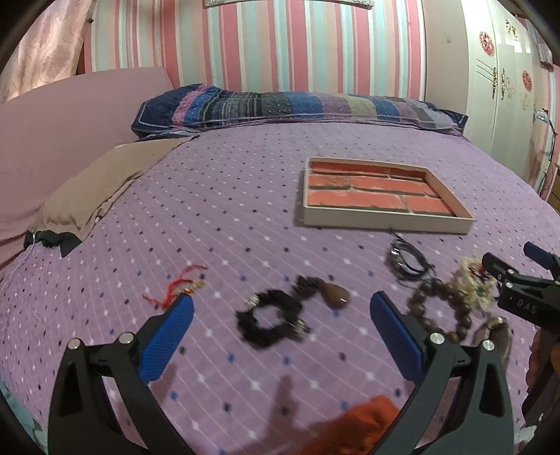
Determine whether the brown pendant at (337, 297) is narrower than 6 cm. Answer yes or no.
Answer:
Yes
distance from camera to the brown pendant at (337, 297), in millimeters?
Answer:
227 mm
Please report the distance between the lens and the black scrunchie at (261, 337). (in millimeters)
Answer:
192 mm
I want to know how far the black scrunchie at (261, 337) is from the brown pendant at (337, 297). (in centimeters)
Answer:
9 cm
